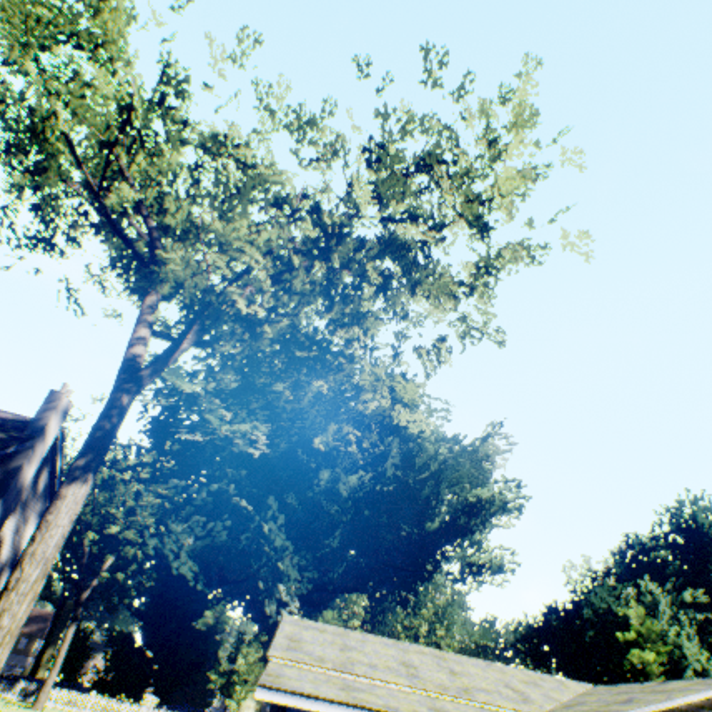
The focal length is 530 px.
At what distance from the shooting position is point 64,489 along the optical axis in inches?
420

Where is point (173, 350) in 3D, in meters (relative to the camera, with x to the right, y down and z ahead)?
(-4.24, -0.03, 13.07)

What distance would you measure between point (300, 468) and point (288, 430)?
3879mm

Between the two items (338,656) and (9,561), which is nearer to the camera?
(338,656)

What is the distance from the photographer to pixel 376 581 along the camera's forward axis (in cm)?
4680

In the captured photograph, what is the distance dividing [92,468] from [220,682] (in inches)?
1500

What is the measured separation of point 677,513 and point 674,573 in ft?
29.5

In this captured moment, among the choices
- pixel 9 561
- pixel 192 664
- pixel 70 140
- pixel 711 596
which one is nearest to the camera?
pixel 70 140

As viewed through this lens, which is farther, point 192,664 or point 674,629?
point 192,664

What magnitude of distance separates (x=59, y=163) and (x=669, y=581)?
5464cm

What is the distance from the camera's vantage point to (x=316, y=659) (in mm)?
18270

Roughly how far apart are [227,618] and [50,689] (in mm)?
37411

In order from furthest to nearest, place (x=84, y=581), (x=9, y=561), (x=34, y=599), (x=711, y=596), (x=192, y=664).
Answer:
(x=192, y=664) > (x=711, y=596) > (x=84, y=581) > (x=9, y=561) > (x=34, y=599)

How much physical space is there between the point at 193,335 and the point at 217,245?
5678mm

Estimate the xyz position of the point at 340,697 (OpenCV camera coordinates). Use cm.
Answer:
(-45, 987, 1426)

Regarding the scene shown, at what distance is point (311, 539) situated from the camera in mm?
47319

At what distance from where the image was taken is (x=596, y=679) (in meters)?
47.7

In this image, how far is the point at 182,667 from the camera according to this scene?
176 feet

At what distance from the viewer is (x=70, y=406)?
23.0 m

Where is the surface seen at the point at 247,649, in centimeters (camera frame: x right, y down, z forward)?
(-872, 2385, 4111)

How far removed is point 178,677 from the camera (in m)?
50.2

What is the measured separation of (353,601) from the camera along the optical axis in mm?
71585

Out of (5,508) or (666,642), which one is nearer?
(5,508)
